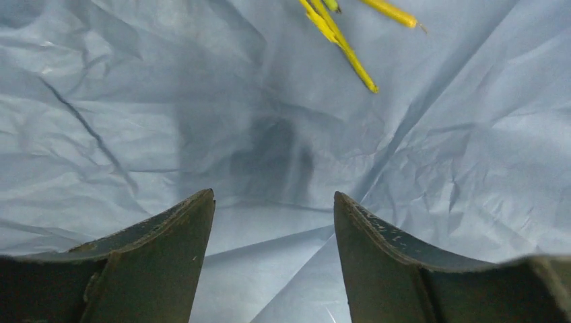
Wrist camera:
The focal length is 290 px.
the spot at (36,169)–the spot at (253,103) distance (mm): 141
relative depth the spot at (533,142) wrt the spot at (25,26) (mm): 36
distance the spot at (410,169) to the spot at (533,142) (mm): 85
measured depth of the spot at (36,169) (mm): 177
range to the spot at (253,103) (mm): 177
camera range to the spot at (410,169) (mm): 195
